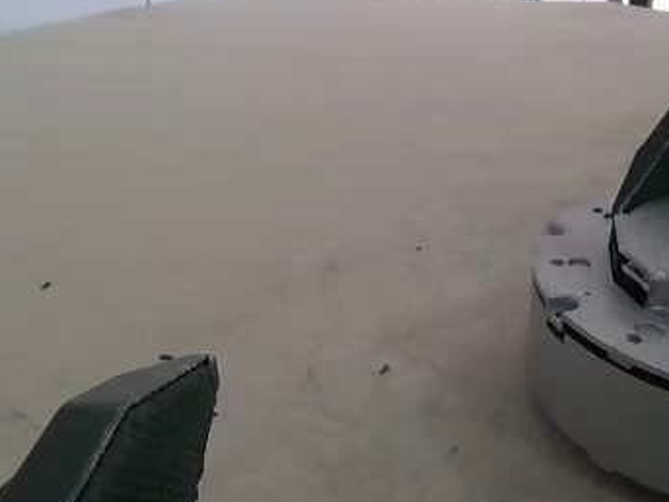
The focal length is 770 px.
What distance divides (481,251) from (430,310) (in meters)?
0.041

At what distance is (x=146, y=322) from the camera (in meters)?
0.219

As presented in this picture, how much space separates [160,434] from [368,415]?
96 mm

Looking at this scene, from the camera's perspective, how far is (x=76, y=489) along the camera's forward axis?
67 millimetres

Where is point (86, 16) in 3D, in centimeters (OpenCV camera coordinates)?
(-22.2, -21.0, 72.7)

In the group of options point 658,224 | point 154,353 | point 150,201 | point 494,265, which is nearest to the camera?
point 658,224

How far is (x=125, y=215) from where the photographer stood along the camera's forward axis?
0.959ft

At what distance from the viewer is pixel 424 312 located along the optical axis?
0.214 meters

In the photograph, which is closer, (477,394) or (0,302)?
(477,394)

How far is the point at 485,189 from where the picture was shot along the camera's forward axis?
0.297 metres

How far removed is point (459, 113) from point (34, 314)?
24.0cm

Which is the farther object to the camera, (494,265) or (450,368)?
(494,265)

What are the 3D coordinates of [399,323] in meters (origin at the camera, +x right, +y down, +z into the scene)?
(0.018, 0.021, 0.210)

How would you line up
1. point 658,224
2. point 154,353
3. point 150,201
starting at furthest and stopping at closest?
point 150,201 → point 154,353 → point 658,224

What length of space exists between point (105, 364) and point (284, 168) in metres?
0.150

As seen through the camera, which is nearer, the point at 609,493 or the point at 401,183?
the point at 609,493

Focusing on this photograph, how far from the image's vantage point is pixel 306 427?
17.2cm

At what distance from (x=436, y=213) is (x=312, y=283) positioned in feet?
0.220

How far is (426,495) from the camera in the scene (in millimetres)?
149

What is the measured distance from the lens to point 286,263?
0.812 ft

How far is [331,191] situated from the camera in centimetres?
30.2

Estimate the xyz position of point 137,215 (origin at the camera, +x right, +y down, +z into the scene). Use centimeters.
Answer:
(-7.2, -1.2, 29.2)

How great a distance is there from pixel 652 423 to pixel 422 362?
0.068 m
